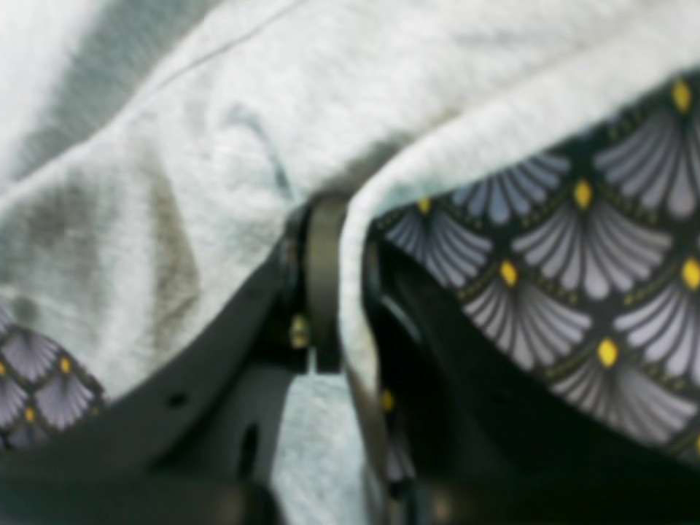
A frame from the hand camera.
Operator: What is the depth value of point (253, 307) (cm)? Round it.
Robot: 8 cm
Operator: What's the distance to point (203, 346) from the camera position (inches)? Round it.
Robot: 3 in
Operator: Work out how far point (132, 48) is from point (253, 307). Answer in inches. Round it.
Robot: 4 in
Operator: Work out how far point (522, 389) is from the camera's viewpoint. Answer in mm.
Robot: 62 mm
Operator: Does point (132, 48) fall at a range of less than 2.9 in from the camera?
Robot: no
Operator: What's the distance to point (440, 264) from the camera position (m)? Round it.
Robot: 0.11 m
